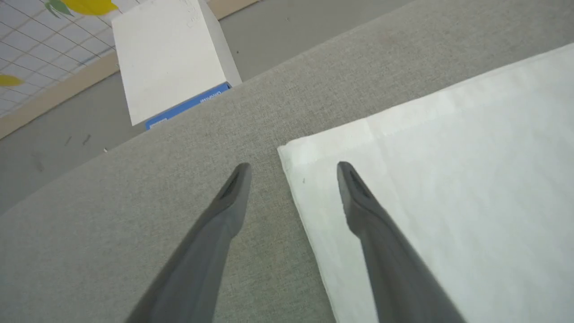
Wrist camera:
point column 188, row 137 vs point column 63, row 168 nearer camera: point column 188, row 137
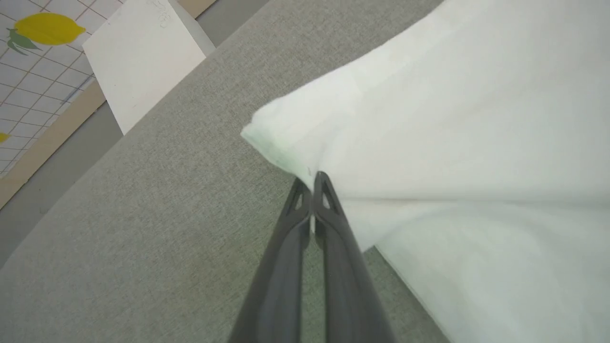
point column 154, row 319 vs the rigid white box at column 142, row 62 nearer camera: point column 154, row 319
